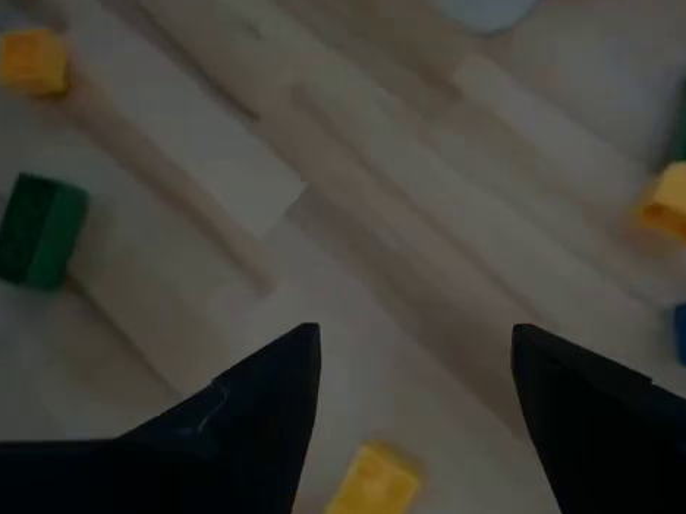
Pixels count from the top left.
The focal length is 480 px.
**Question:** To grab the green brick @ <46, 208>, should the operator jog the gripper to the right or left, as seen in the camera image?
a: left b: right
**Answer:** a

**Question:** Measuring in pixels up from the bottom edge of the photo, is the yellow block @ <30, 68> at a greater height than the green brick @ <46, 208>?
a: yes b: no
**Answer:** a

